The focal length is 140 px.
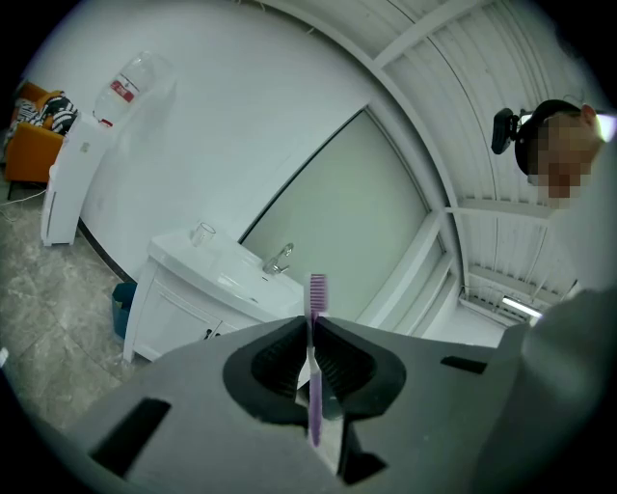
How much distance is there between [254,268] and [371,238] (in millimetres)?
1138

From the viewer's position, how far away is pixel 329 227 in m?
1.22

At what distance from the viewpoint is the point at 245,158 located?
76.5cm

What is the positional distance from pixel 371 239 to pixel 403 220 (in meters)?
0.55

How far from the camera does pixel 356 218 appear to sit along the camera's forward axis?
1.29 meters

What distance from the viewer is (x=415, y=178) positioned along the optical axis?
4.726ft

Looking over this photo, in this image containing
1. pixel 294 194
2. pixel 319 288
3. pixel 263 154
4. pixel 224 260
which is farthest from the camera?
pixel 294 194

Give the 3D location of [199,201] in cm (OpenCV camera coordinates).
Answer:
(-65.7, -26.8, 72.6)

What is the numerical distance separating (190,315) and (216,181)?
2.373 feet

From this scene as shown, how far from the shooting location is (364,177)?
124.2 cm

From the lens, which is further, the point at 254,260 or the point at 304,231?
the point at 304,231

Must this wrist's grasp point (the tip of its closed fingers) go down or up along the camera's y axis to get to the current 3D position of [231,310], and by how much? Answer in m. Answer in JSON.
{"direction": "down", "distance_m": 0.174}

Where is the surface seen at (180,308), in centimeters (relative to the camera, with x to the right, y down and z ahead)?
(-46.1, 22.4, 39.7)

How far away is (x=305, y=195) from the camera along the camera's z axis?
1.09 m

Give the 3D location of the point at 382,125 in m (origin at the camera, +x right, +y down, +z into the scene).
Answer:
(0.758, -1.250, 1.160)

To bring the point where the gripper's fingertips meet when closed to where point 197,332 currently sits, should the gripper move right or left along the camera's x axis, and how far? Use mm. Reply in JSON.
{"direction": "left", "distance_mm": 442}

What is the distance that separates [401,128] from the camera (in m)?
1.07

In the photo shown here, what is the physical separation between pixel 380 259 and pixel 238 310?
147.9cm

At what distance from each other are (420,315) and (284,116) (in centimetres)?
296.5

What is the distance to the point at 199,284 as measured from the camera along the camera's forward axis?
1.239 ft

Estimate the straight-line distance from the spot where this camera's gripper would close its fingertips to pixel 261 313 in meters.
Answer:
0.45

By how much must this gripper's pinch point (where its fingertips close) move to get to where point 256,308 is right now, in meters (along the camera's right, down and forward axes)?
(-0.191, 0.165, 0.360)

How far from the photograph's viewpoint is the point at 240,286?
2.515 ft

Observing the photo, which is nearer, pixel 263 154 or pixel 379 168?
pixel 263 154

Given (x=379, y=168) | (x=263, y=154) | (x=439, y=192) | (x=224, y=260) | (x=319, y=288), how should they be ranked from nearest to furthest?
(x=319, y=288)
(x=224, y=260)
(x=263, y=154)
(x=379, y=168)
(x=439, y=192)

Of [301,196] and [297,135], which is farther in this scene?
[301,196]

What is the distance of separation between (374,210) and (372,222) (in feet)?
0.39
